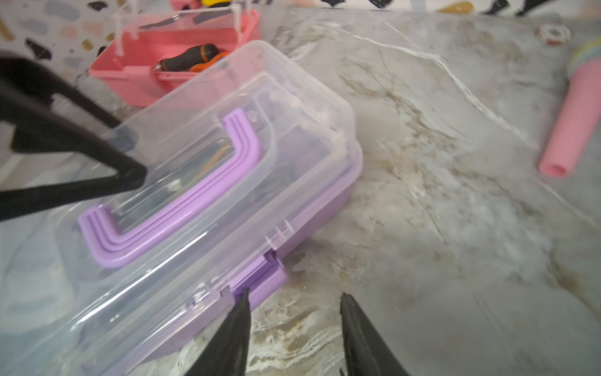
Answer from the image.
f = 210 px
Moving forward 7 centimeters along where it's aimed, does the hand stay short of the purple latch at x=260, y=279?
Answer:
No
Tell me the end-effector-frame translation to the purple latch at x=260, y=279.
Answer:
Left by 2.7 centimeters; down by 3.7 centimeters; forward by 4.6 centimeters
